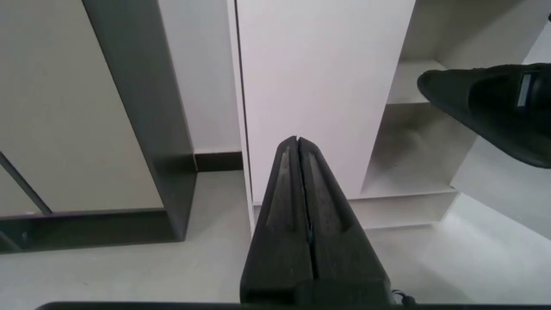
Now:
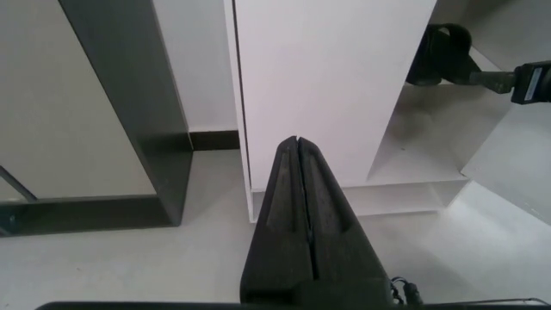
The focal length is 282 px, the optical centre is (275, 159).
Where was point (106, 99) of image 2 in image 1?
[124, 115]
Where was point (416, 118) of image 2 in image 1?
[406, 137]
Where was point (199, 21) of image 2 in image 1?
[206, 52]
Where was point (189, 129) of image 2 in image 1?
[195, 151]
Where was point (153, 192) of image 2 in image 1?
[161, 205]
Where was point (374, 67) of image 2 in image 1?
[359, 85]
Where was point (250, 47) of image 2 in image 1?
[252, 69]
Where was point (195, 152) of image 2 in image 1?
[199, 173]
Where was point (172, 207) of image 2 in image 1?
[178, 221]
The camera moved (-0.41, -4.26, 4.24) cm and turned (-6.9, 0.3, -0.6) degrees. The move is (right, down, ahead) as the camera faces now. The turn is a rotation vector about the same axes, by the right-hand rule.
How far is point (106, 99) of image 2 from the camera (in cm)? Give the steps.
In image 1: (124, 115)
Lens distortion: small
Without the rotation = (124, 115) rotated by (6.9, -0.3, 0.6) degrees = (119, 78)
Parallax in y = 78 - 99 = -21 px
Pixels from centre = 78 - 159 = -81 px
Depth = (focal length × move down - pixels from centre × move ahead) / parallax = (282 × (-4.26) - (-81) × 4.24) / (-21) = (-1201.32 - (-343.44)) / (-21) = -857.88 / (-21) = 40.9 cm
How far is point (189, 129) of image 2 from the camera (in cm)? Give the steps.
In image 1: (195, 151)
Lens distortion: small
Without the rotation = (195, 151) rotated by (6.9, -0.3, 0.6) degrees = (193, 116)
Parallax in y = 116 - 129 = -13 px
Pixels from centre = 116 - 159 = -43 px
Depth = (focal length × move down - pixels from centre × move ahead) / parallax = (282 × (-4.26) - (-43) × 4.24) / (-13) = (-1201.32 - (-182.32)) / (-13) = -1019 / (-13) = 78.4 cm
